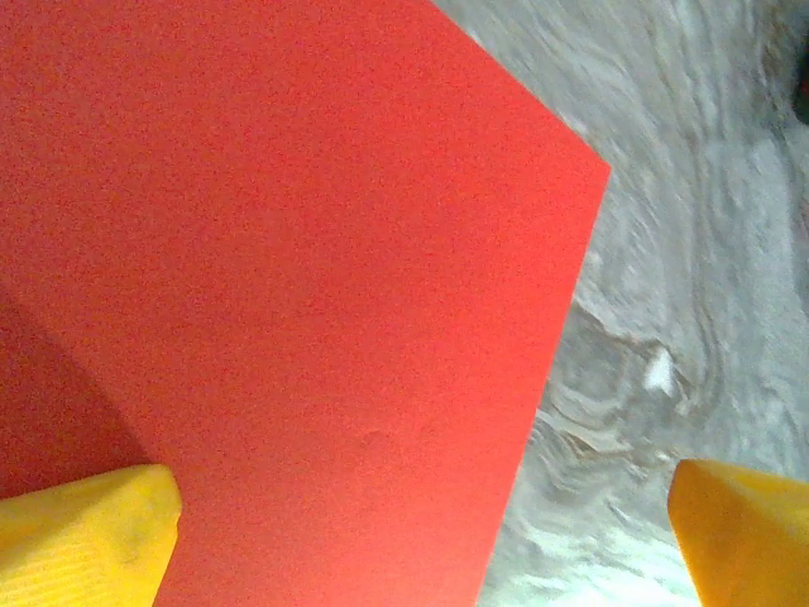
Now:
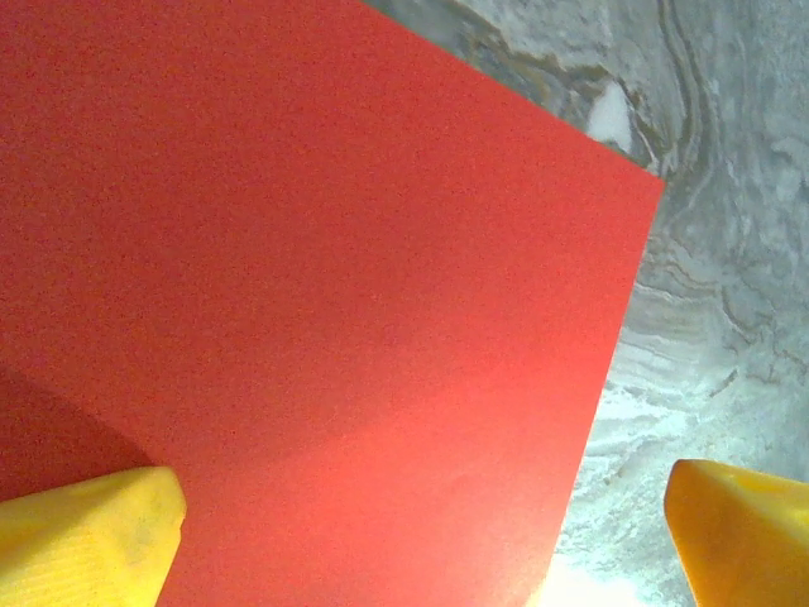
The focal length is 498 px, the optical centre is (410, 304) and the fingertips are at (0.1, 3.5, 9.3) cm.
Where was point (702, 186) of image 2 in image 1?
[714, 415]
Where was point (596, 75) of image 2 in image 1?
[653, 345]
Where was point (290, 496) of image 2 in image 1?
out of view
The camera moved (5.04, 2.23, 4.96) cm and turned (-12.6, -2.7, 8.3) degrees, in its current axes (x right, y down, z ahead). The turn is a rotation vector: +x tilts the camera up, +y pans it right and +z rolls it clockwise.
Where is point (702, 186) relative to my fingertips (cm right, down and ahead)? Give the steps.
Match in image 1: (714, 415)
Lens distortion: small
With the camera's turn undone = (714, 415) rotated by (12.6, 2.7, -8.3) degrees = (748, 259)
Parallax in y = 259 - 186 = 73 px
Pixels from centre = 259 - 304 = -45 px
Depth = (focal length × move down - pixels from centre × move ahead) / parallax = (498 × 2.23 - (-45) × 4.96) / 73 = (1110.54 - (-223.2)) / 73 = 1333.74 / 73 = 18.3 cm
Right of the camera ≈ 10.9 cm
Down from the camera ≈ -4.4 cm
From the fingertips = (right, down, depth) - fingertips = (10.9, -4.4, 18.3) - (0.1, 3.5, 9.3) = (10.8, -7.9, 9.0) cm
Between the fingers? no
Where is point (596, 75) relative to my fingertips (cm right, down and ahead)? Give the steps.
Match in image 1: (653, 345)
Lens distortion: small
With the camera's turn undone = (653, 345) rotated by (12.6, 2.7, -8.3) degrees = (682, 196)
Parallax in y = 196 - 75 = 121 px
Pixels from centre = 196 - 304 = -108 px
Depth = (focal length × move down - pixels from centre × move ahead) / parallax = (498 × 2.23 - (-108) × 4.96) / 121 = (1110.54 - (-535.68)) / 121 = 1646.22 / 121 = 13.6 cm
Right of the camera = (x - centre x) × depth / focal length = (596 - 410) × 13.6 / 498 = 5.1 cm
Down from the camera = (y - centre y) × depth / focal length = (75 - 304) × 13.6 / 498 = -6.3 cm
From the fingertips = (right, down, depth) - fingertips = (5.1, -6.3, 13.6) - (0.1, 3.5, 9.3) = (5.0, -9.8, 4.3) cm
Between the fingers? no
